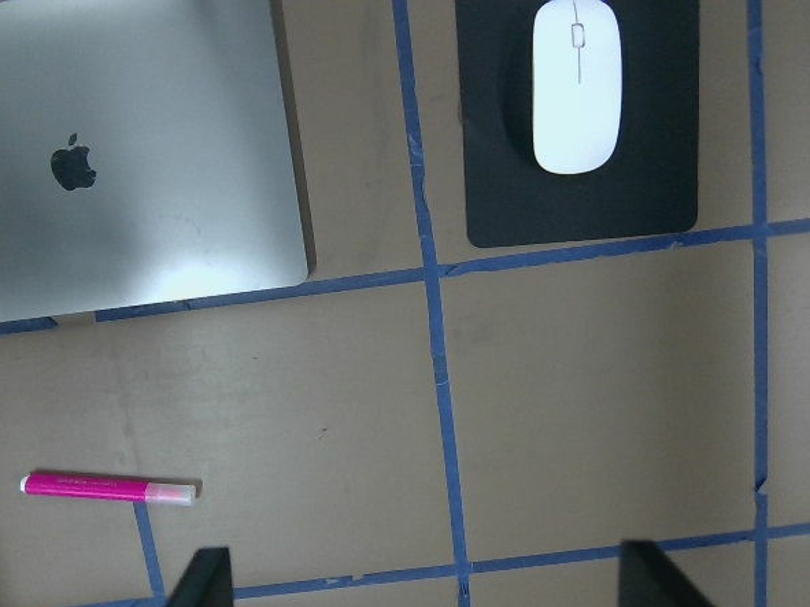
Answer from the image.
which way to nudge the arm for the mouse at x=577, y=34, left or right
right

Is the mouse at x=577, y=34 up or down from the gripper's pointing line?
up

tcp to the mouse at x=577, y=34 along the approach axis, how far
275 millimetres

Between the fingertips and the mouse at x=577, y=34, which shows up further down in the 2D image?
the fingertips

